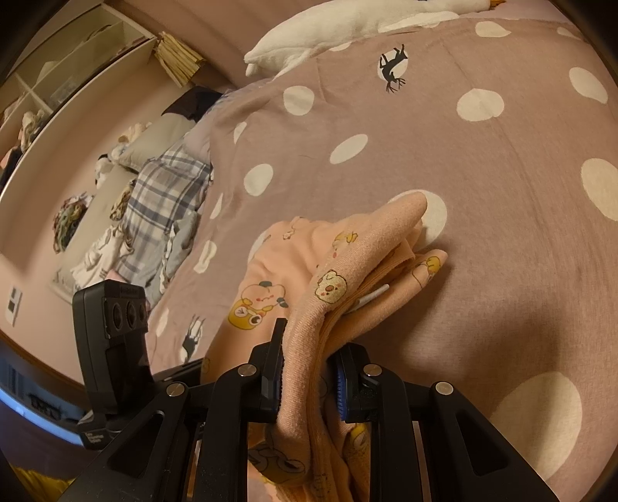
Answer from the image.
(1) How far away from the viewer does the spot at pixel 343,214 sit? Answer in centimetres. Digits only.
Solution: 26.0
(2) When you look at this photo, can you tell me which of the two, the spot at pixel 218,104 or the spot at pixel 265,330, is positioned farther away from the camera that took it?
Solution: spot at pixel 218,104
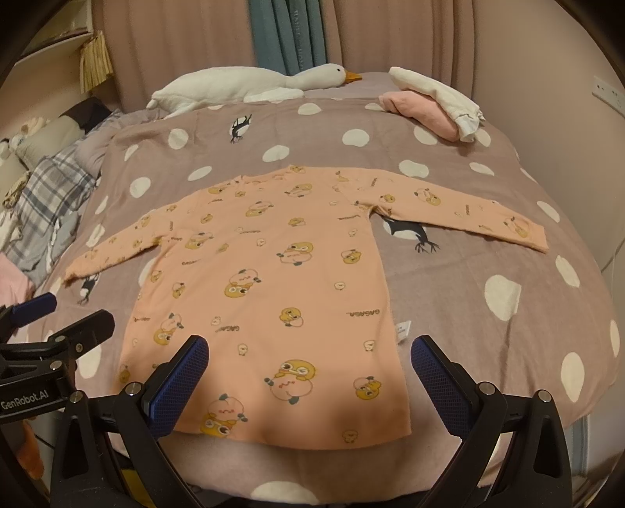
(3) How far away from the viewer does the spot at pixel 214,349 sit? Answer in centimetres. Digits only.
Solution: 22.6
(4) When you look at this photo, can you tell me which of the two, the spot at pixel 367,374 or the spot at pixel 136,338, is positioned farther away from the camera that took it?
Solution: spot at pixel 136,338
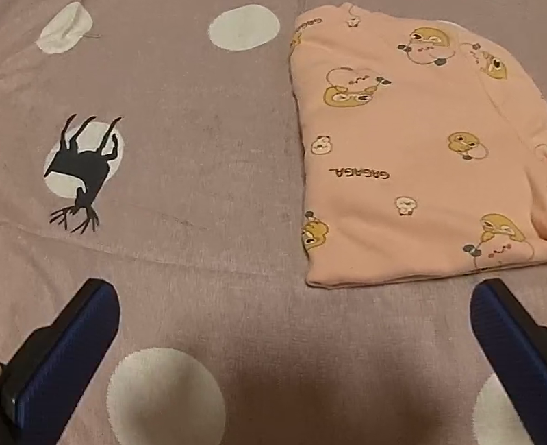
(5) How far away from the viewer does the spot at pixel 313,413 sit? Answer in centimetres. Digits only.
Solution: 19.6
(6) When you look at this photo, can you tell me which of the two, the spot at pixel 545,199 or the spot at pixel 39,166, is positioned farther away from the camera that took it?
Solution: spot at pixel 39,166
